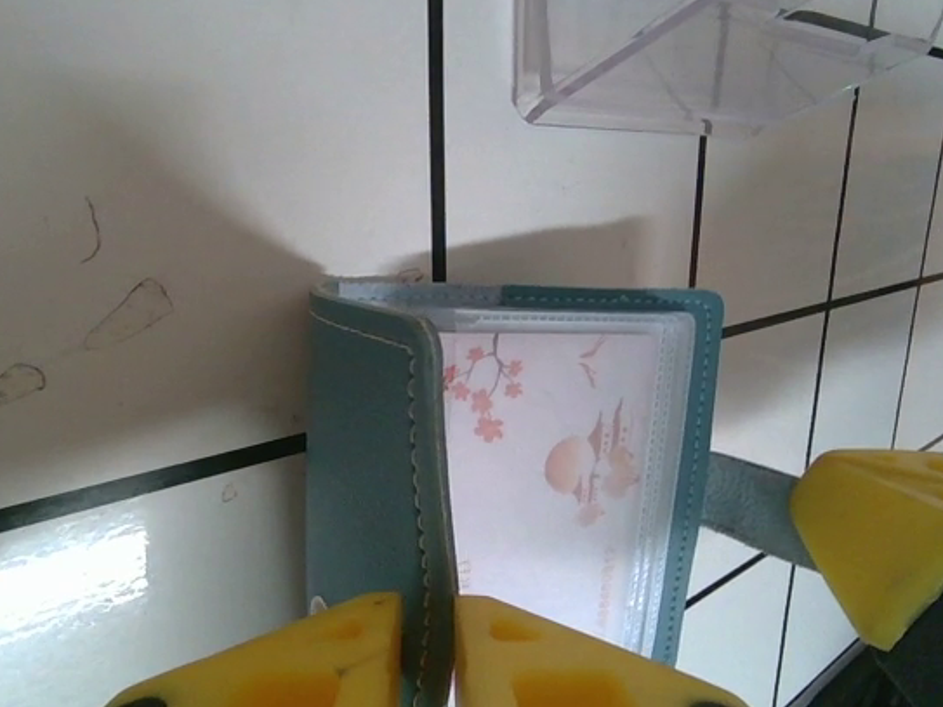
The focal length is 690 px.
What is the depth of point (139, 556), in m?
0.122
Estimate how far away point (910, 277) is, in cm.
32.2
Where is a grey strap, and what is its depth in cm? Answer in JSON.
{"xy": [749, 504], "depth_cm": 18.0}
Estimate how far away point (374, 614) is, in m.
0.082
